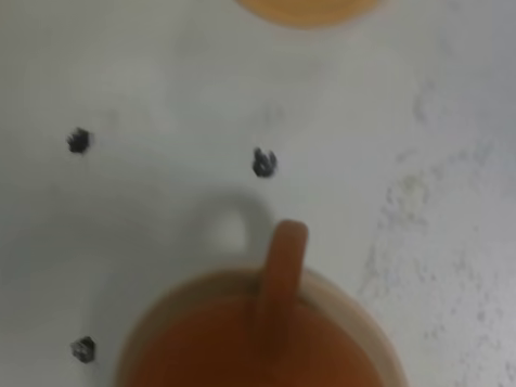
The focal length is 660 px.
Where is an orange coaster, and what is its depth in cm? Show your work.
Location: (291, 14)
Opposite edges: (252, 11), (364, 11)
Size in pixels = 364 − 252 = 112 px
Actual size ≈ 3.9 cm
Distance from the camera = focal length × actual size / size in pixels = 660 × 3.9 / 112 = 23.0 cm
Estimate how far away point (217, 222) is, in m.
0.256
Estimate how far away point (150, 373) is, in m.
0.227
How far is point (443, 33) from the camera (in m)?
0.228
